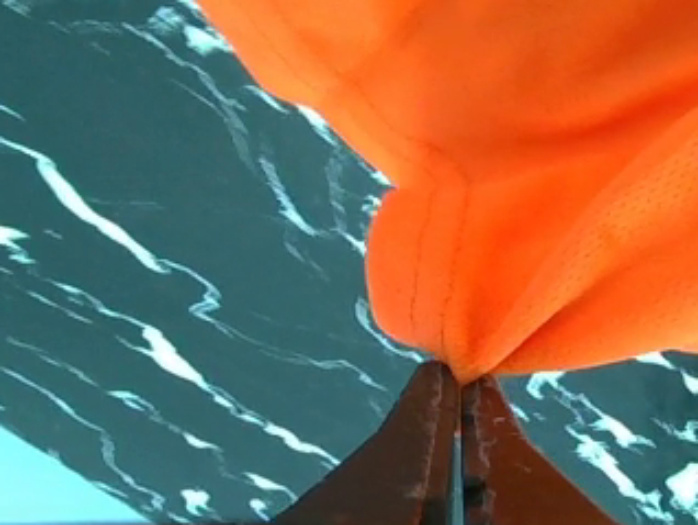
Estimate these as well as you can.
Measured in 3D, the distance from pixel (29, 181) to pixel (339, 458) is 20.7 cm.
Pixel (60, 176) lies at a distance from pixel (196, 211) of about 4.2 cm.
From where the picture was taken, pixel (196, 211) is about 26.6 cm away.
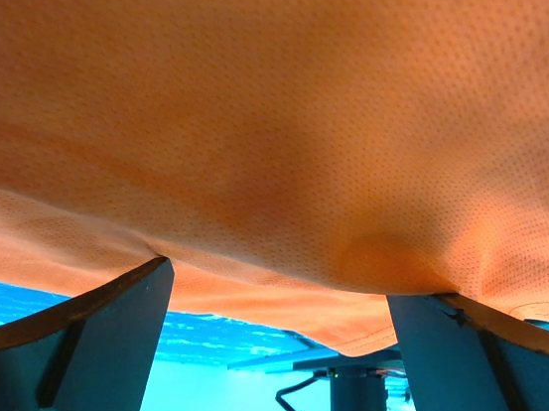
Measured in 3D, the distance from pixel (324, 99) to pixel (533, 178) is 5.7 cm.
Pixel (194, 378) lies at a distance from pixel (488, 31) of about 67.5 cm.
From where the picture was taken, pixel (320, 124) is about 8.9 cm away.
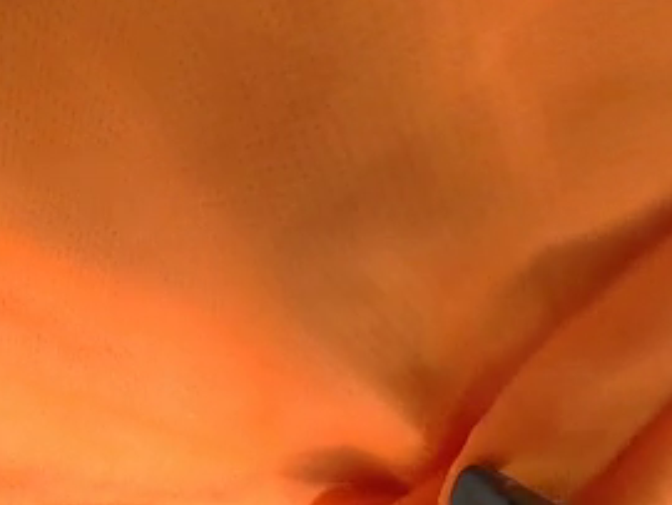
Measured in 3D, the distance from pixel (364, 282) to pixel (362, 337) is 1.1 cm.
Pixel (138, 456) lies at a distance from pixel (551, 483) of about 7.4 cm.
From where the picture was taken, pixel (138, 456) is about 17.2 cm away.
